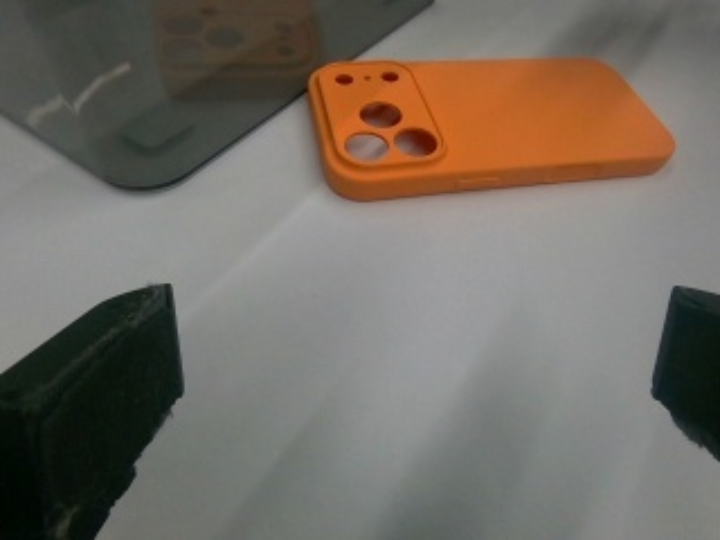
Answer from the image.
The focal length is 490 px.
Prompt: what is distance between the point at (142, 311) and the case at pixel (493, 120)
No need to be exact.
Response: about 0.17 m

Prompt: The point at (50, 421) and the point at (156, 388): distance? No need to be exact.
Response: about 0.02 m

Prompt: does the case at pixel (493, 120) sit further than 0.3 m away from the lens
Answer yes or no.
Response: no

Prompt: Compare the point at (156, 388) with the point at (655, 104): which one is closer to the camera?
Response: the point at (156, 388)

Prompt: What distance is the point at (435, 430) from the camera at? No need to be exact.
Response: about 0.14 m

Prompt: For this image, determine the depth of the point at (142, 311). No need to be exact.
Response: about 0.08 m

